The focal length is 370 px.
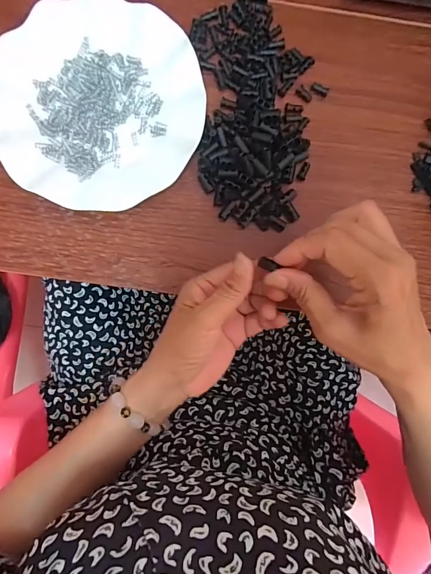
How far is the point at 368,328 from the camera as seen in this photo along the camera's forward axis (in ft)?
0.786

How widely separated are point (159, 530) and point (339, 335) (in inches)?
6.47

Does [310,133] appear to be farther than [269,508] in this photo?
Yes

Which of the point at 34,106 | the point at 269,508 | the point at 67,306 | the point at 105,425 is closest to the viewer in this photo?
the point at 269,508

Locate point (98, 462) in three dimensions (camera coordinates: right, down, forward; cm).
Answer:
(-9.8, 14.7, 29.9)

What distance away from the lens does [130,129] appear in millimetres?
341

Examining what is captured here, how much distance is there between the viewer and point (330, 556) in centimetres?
20.7

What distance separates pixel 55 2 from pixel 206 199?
0.211m

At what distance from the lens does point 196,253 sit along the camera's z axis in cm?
35.2

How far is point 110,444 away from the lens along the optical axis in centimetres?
29.2

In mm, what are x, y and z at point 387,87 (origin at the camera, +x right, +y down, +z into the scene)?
(165, -192, 365)

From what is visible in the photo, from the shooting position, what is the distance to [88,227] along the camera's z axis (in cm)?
34.4

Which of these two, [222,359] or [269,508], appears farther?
[222,359]

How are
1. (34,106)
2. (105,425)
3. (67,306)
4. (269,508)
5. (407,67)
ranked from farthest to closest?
(67,306) > (407,67) > (34,106) > (105,425) > (269,508)

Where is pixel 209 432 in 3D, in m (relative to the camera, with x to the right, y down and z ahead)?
(-0.006, 0.147, 0.363)

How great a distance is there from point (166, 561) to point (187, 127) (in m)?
0.326

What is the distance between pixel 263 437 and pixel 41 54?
16.70 inches

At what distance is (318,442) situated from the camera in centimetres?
40.1

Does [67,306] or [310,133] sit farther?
[67,306]

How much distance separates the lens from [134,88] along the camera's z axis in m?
0.343

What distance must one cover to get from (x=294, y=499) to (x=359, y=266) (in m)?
0.160

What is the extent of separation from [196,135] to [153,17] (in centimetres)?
10.9

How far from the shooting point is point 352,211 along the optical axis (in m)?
0.264
